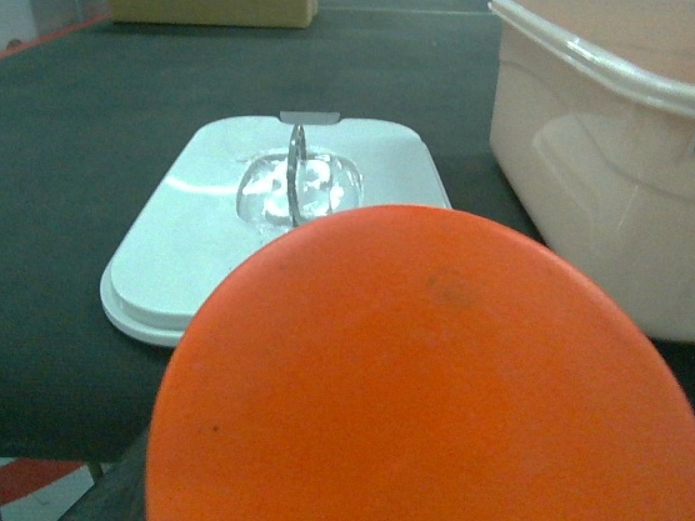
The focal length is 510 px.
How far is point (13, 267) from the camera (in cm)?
34.2
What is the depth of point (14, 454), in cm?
25.3
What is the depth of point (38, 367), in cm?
27.4
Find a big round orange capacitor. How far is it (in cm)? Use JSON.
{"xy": [430, 371], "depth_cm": 6.5}
